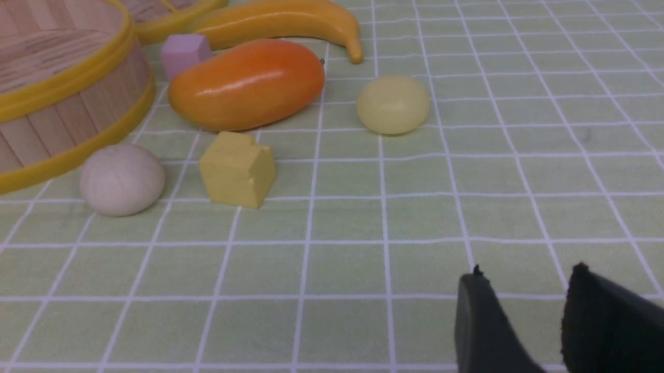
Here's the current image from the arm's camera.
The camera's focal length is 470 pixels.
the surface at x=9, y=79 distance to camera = 408 millimetres.
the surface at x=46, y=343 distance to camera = 251 millimetres.
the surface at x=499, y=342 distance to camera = 82 millimetres.
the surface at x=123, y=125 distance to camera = 380 millimetres.
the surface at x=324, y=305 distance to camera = 259 millimetres.
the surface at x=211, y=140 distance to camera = 374 millimetres.
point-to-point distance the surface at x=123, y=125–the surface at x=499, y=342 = 370 millimetres.
